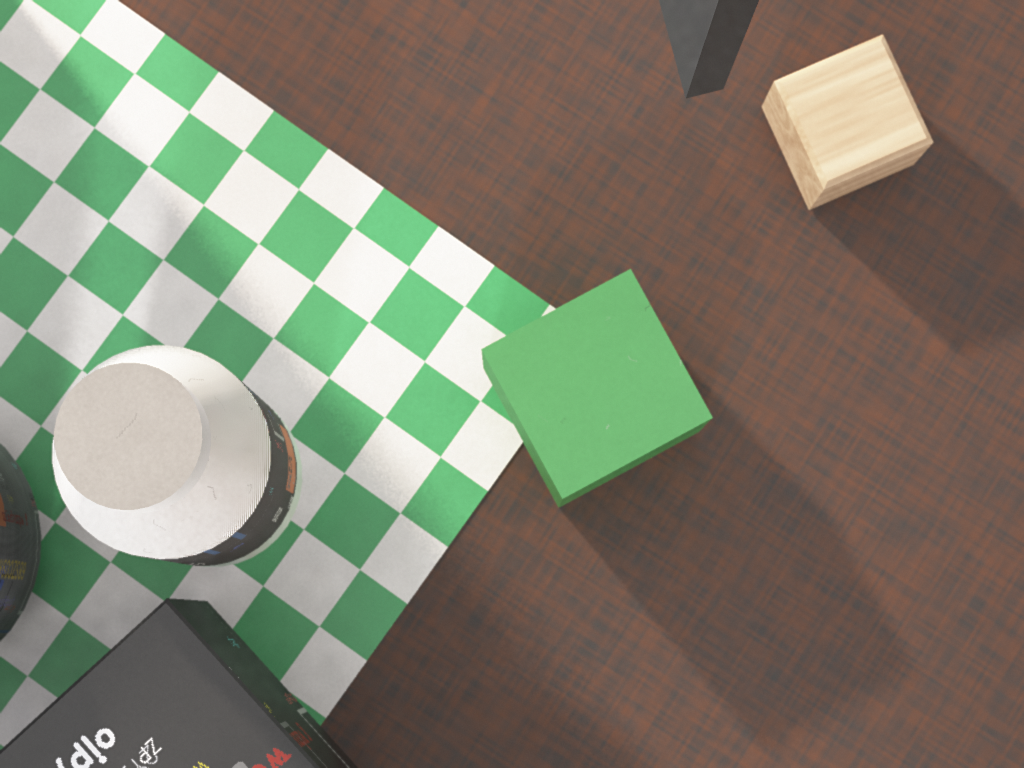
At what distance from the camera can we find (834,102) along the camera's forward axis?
0.549 meters

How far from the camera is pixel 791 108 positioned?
0.549 meters

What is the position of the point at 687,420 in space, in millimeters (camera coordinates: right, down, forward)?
(42, 9, 529)

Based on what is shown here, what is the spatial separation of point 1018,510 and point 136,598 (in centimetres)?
22.9

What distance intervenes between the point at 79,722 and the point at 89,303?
0.126 m

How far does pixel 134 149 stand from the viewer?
1.895 ft

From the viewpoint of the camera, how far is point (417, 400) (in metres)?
0.571

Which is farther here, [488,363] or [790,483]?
[790,483]

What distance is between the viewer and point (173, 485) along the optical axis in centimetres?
44.2

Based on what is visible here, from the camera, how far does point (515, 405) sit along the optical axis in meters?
0.529

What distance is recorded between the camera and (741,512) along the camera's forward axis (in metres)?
0.568

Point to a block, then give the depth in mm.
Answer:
(594,388), 529 mm

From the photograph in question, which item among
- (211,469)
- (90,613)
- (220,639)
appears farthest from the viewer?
(90,613)

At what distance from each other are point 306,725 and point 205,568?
0.055 meters

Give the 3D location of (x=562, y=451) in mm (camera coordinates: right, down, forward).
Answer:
(12, 16, 528)

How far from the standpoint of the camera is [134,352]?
1.576 feet

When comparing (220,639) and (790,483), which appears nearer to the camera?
(220,639)

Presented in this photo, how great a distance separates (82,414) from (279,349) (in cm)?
13.2
